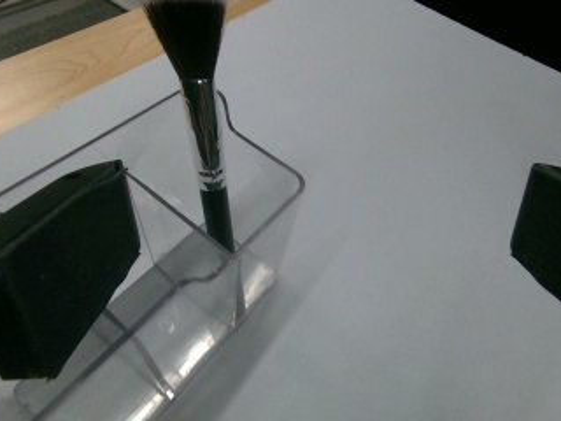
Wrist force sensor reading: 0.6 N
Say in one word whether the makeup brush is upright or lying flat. Upright
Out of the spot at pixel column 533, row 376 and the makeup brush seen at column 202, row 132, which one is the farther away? spot at pixel column 533, row 376
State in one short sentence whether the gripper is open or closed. The gripper is open.
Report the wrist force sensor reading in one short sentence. The wrist force sensor reads 0.6 N.
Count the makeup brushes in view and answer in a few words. One makeup brush
